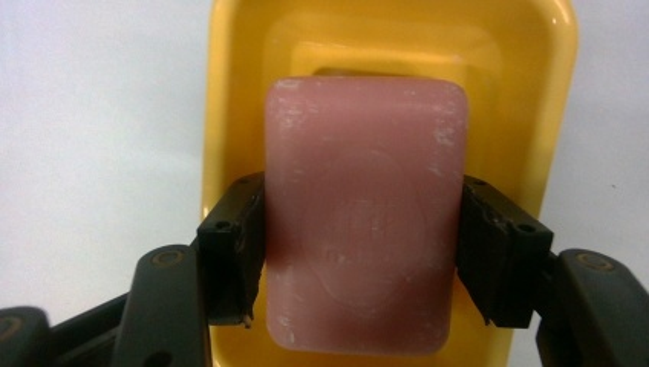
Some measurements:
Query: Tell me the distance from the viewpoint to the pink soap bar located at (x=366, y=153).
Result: approx. 7.1 centimeters
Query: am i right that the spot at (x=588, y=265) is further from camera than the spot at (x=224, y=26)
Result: no
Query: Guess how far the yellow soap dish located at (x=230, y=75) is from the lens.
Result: approx. 9.1 centimeters
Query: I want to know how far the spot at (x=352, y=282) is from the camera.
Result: approx. 7.7 centimeters
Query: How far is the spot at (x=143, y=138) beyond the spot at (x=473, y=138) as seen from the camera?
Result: approx. 2.3 centimeters
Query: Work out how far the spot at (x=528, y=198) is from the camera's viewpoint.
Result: approx. 9.0 centimeters
